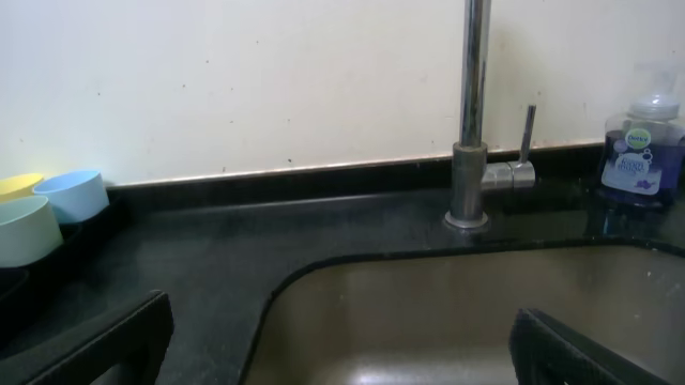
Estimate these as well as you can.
Along the gripper's pointing direction, would the soap bottle at 642,150 lie beyond a 10 centimeters advance? Reply YES or NO.
=> YES
How far ahead of the fingertips, along the gripper's axis, is the faucet at 471,117? Tell me briefly.
=> Looks like 29.0 centimeters.
Does the soap bottle at 642,150 appear on the left or right relative to the tool tip? Tell me briefly.
=> Right for the soap bottle at 642,150.
